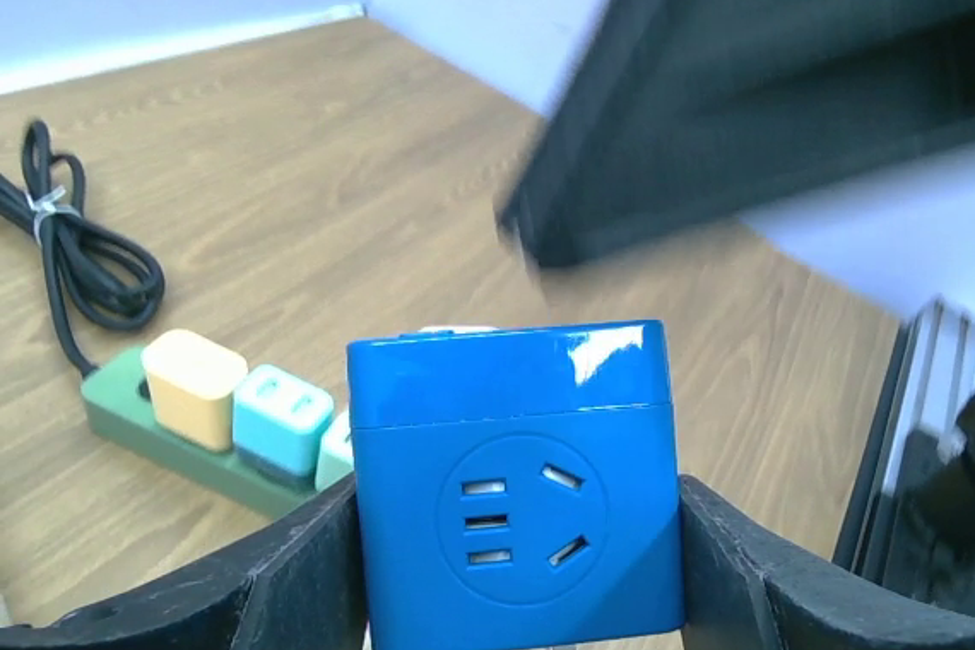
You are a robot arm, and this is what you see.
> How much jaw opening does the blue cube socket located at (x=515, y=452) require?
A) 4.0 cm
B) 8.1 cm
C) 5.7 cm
C
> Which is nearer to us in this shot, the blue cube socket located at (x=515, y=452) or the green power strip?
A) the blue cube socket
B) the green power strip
A
